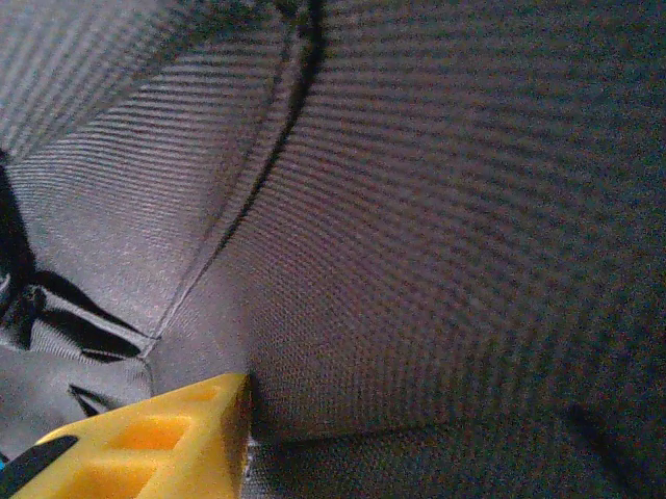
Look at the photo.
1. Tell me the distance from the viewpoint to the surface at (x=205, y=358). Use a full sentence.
The distance between the lens and the surface at (x=205, y=358) is 95 millimetres.
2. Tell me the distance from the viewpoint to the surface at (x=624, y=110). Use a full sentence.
The distance between the lens and the surface at (x=624, y=110) is 37 millimetres.
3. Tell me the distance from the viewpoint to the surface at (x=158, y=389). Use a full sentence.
The distance between the lens and the surface at (x=158, y=389) is 119 millimetres.
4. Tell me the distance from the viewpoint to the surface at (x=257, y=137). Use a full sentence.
The distance between the lens and the surface at (x=257, y=137) is 63 millimetres.
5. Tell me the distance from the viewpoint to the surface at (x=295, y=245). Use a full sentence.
The distance between the lens and the surface at (x=295, y=245) is 65 millimetres.
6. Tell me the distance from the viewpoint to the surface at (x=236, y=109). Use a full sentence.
The distance between the lens and the surface at (x=236, y=109) is 62 millimetres.
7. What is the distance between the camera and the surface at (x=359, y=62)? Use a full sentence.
The surface at (x=359, y=62) lies at roughly 49 millimetres from the camera.
